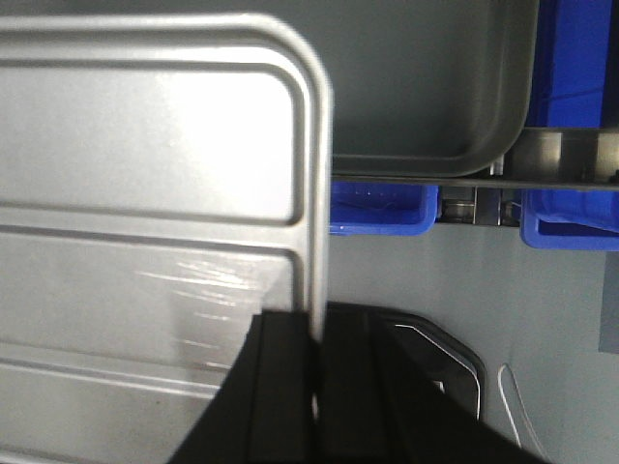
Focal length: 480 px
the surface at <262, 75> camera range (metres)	0.124
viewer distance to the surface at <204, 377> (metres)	0.148
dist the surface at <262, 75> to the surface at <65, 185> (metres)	0.068
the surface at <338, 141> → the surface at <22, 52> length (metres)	0.165
